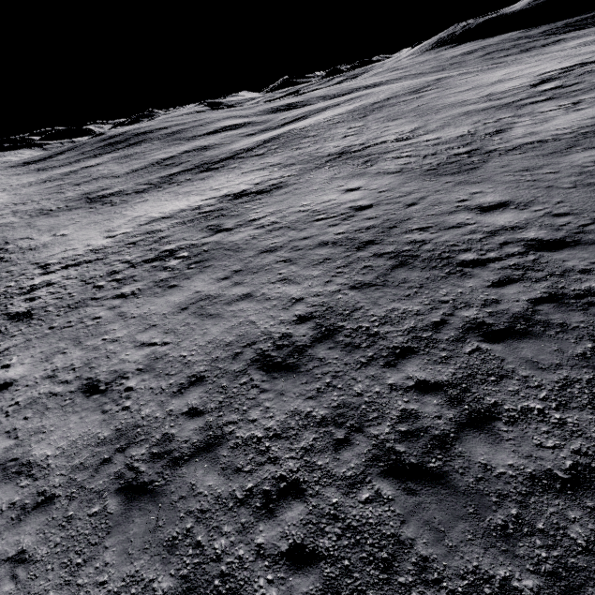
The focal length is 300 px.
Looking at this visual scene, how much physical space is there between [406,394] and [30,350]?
572 inches

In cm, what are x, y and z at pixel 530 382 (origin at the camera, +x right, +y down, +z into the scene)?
(492, 180, 634)

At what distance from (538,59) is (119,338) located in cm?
5472

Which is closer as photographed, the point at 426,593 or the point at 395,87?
the point at 426,593

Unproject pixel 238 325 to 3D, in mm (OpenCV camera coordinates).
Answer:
(-2016, 955, 10241)

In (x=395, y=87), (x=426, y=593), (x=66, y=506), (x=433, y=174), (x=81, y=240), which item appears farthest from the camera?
(x=395, y=87)

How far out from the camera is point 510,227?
34.1ft

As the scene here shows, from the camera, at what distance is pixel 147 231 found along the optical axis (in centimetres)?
2211

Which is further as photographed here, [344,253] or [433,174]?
[433,174]

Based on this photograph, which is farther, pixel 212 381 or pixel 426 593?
pixel 212 381

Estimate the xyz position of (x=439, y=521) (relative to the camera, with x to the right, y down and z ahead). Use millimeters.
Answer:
(2396, 3764, 5054)

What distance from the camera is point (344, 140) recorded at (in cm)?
2832

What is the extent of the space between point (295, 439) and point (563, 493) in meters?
4.74

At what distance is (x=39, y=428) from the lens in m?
8.70

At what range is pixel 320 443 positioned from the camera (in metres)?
6.51

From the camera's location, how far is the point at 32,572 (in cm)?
588

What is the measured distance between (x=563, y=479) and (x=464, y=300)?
4597 millimetres

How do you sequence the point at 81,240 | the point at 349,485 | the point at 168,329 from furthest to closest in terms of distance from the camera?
the point at 81,240
the point at 168,329
the point at 349,485

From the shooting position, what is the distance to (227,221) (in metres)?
19.6

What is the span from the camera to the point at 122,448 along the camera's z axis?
754 centimetres

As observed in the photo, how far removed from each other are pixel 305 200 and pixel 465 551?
17.2 meters

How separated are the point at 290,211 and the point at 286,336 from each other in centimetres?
1062

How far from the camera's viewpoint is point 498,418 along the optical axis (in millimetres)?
5984
